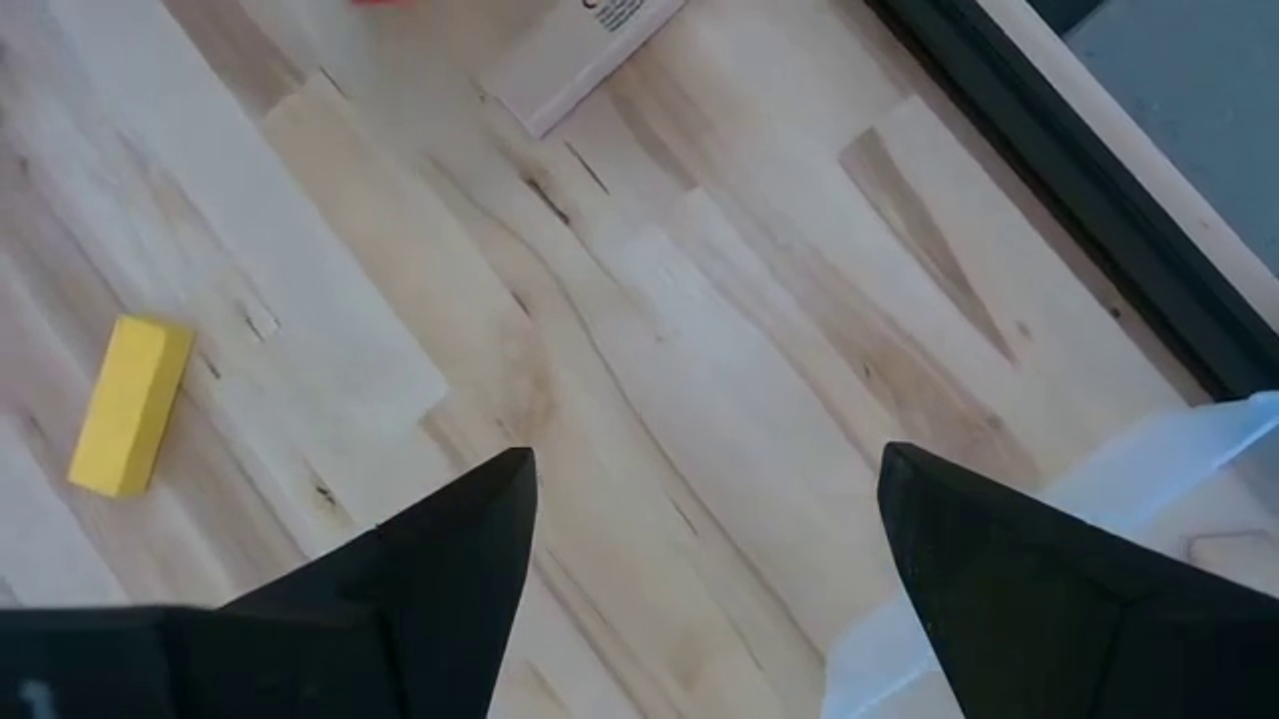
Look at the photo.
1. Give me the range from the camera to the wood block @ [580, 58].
25.7 cm.
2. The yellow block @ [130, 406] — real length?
7.8 cm.
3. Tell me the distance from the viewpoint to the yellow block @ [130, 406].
27.0 cm.
